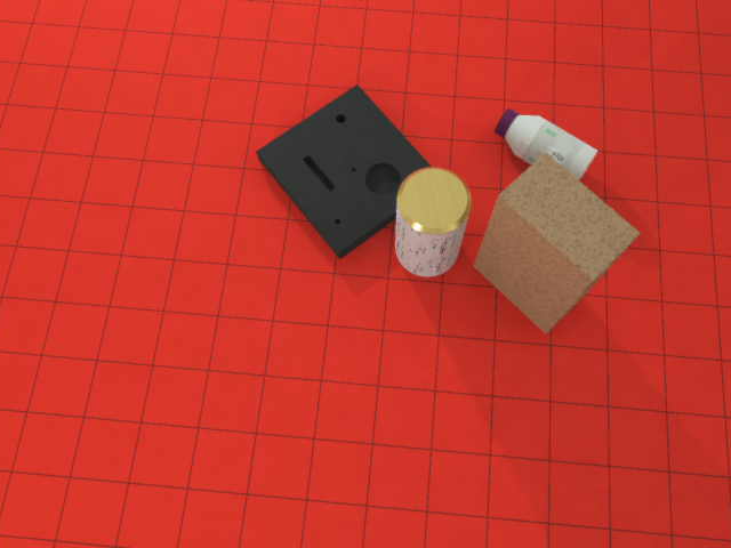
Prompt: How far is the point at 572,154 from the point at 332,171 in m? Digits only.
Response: 0.249

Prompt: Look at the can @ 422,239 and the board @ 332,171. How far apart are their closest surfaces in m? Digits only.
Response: 0.013

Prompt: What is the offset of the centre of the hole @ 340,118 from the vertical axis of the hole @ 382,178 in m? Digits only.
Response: 0.086

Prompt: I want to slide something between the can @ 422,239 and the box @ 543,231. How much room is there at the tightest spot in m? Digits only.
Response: 0.019

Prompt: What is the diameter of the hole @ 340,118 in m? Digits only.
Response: 0.011

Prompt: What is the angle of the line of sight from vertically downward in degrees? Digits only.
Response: 19

